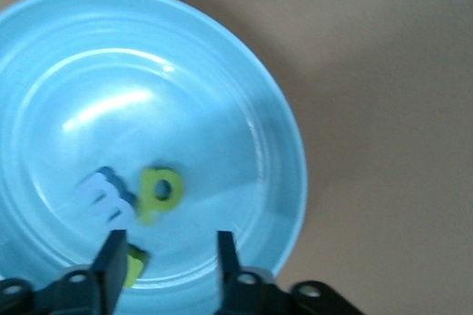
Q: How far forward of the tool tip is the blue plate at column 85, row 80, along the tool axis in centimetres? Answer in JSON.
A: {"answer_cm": 3}
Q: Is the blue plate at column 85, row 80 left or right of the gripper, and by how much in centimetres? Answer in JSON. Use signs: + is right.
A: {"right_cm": -5}
